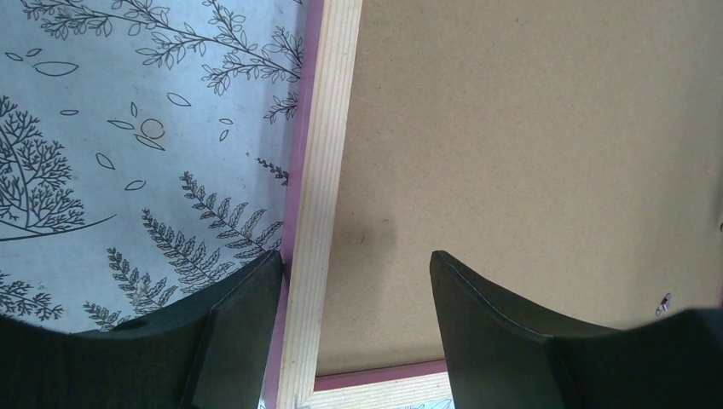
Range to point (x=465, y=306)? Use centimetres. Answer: Estimated at 10.1cm.
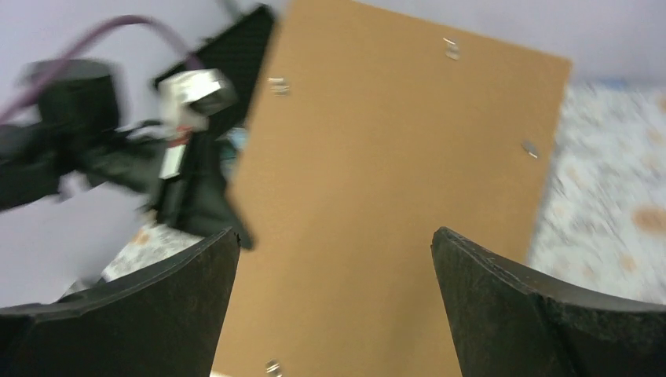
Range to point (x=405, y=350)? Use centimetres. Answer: Estimated at 31.7cm.
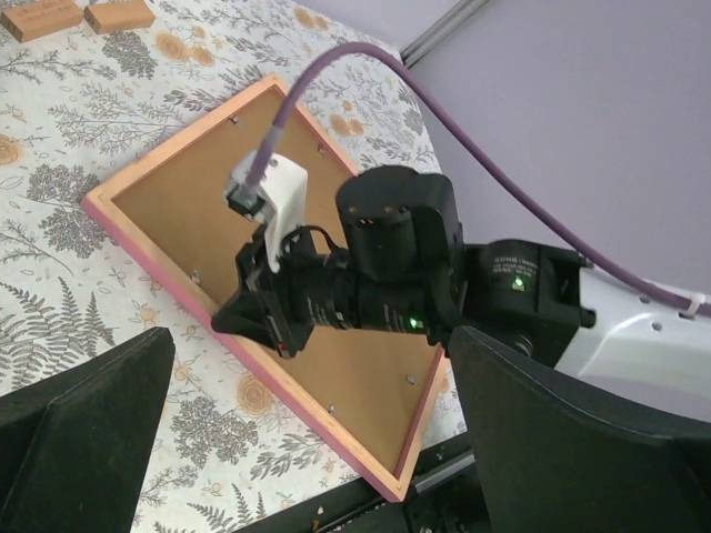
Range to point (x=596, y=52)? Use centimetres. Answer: Estimated at 76.7cm.
